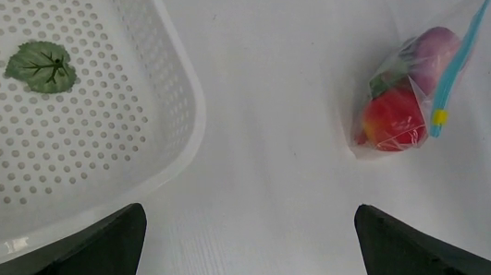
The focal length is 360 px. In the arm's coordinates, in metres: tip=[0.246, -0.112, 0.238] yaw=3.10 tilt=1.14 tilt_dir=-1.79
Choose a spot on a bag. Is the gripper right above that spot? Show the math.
Bag: at (402, 112)
Where the gripper would land: (171, 237)
Offset right in the picture ~ 0.234 m
Offset up in the picture ~ 0.141 m
Picture right, in the arm's axes = (cos(yaw), sin(yaw)) = (cos(3.10), sin(3.10)) = (-0.999, 0.042)
Picture up, in the arm's axes = (-sin(yaw), cos(yaw)) = (-0.042, -0.999)
Move = offset right * picture right + offset up * picture up = 0.234 * (-0.999, 0.042) + 0.141 * (-0.042, -0.999) = (-0.240, -0.131) m
Goal = tip + move = (0.246, -0.112) + (-0.240, -0.131) = (0.006, -0.243) m
Length of the move = sqrt((-0.240)**2 + (-0.131)**2) = 0.273 m
Lined up (within 0.02 m)? 0.273 >= 0.02, so no
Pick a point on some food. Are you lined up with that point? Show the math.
Food: at (39, 64)
Where the gripper would land: (171, 237)
Offset right in the picture ~ -0.134 m
Offset up in the picture ~ 0.157 m
Picture right, in the arm's axes = (cos(yaw), sin(yaw)) = (cos(3.10), sin(3.10)) = (-0.999, 0.042)
Picture up, in the arm's axes = (-sin(yaw), cos(yaw)) = (-0.042, -0.999)
Move = offset right * picture right + offset up * picture up = -0.134 * (-0.999, 0.042) + 0.157 * (-0.042, -0.999) = (0.127, -0.162) m
Goal = tip + move = (0.246, -0.112) + (0.127, -0.162) = (0.373, -0.274) m
Length of the move = sqrt(0.127**2 + (-0.162)**2) = 0.206 m
Lined up (within 0.02 m)? 0.206 >= 0.02, so no
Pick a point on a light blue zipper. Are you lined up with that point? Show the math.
Light blue zipper: at (446, 84)
Where the gripper would land: (171, 237)
Offset right in the picture ~ 0.220 m
Offset up in the picture ~ 0.139 m
Picture right, in the arm's axes = (cos(yaw), sin(yaw)) = (cos(3.10), sin(3.10)) = (-0.999, 0.042)
Picture up, in the arm's axes = (-sin(yaw), cos(yaw)) = (-0.042, -0.999)
Move = offset right * picture right + offset up * picture up = 0.220 * (-0.999, 0.042) + 0.139 * (-0.042, -0.999) = (-0.226, -0.130) m
Goal = tip + move = (0.246, -0.112) + (-0.226, -0.130) = (0.020, -0.242) m
Length of the move = sqrt((-0.226)**2 + (-0.130)**2) = 0.261 m
Lined up (within 0.02 m)? 0.261 >= 0.02, so no
